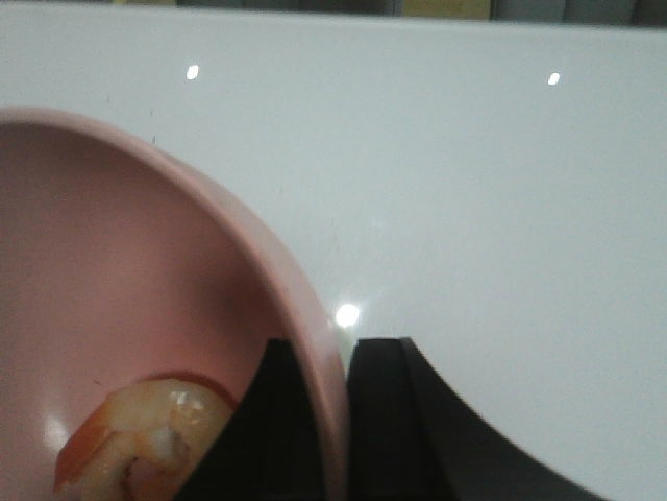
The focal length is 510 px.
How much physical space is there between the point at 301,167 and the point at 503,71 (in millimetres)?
200

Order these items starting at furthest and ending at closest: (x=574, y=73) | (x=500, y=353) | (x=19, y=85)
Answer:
(x=19, y=85)
(x=574, y=73)
(x=500, y=353)

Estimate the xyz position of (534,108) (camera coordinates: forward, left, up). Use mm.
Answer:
(425, -163, 108)

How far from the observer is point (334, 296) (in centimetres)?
35.0

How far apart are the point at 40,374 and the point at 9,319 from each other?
0.062ft

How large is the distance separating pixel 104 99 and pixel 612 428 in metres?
0.51

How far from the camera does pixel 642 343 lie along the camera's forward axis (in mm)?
303

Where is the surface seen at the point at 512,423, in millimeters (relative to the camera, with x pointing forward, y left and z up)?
(288, -98, -103)

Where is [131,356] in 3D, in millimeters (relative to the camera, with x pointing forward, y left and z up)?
(157, 63, -36)

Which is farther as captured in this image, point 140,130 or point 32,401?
point 140,130

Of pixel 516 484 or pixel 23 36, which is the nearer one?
pixel 516 484

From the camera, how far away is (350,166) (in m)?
0.42

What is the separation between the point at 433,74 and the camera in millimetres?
466

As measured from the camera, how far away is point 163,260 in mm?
147

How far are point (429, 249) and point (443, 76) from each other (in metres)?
0.19

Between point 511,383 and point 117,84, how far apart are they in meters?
0.47

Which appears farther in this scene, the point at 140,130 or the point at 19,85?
the point at 19,85

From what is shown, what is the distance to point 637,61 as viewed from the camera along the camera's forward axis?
43.6cm

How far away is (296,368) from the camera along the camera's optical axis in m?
0.10

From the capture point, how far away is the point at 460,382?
306 mm

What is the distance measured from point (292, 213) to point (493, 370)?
186mm

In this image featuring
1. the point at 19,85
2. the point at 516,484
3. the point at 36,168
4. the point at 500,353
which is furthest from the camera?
the point at 19,85

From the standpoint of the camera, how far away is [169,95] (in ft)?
1.65
